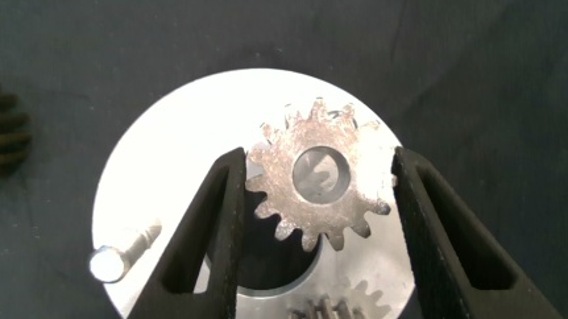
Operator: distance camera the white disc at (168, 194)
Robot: That's 17.3 cm.
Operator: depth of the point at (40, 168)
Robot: Looks like 17.7 cm.
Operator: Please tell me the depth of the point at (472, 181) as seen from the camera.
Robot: Maybe 18.2 cm.
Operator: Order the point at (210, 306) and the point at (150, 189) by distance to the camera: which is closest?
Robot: That would be the point at (210, 306).
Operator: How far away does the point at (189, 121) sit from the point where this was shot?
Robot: Depth: 16.8 cm.
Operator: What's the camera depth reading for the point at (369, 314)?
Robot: It's about 18.2 cm away.
